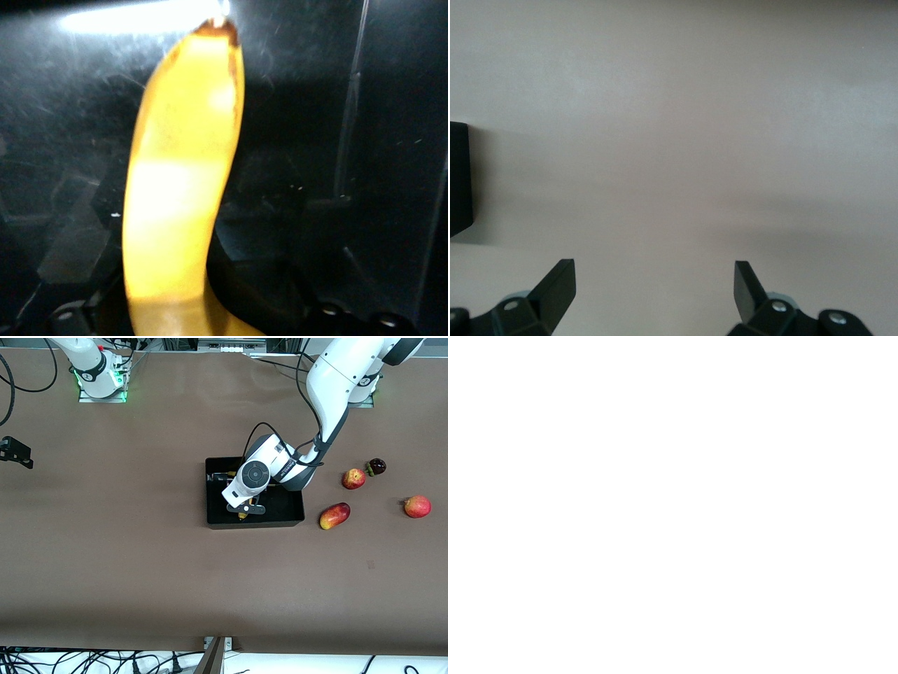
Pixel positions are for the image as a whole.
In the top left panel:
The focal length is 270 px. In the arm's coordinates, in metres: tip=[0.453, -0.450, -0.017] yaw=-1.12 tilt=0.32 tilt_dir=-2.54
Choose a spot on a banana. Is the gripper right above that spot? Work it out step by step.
Banana: pixel (178, 197)
Going straight down, the gripper lands at: (209, 273)
Error right in the image ≈ -0.007 m
Error up in the image ≈ 0.075 m
Image right, in the arm's axes = (cos(yaw), sin(yaw)) = (cos(-1.12), sin(-1.12)) = (0.436, -0.900)
Image up, in the arm's axes = (-sin(yaw), cos(yaw)) = (0.900, 0.436)
Move = error right · image right + error up · image up = -0.007 · (0.436, -0.900) + 0.075 · (0.900, 0.436) = (0.064, 0.039) m
Target = tip + move = (0.453, -0.450) + (0.064, 0.039) = (0.517, -0.411) m
Length of the move = √(0.064² + 0.039²) = 0.075 m
Lined up (within 0.02 m)? 0.075 ≥ 0.02, so no
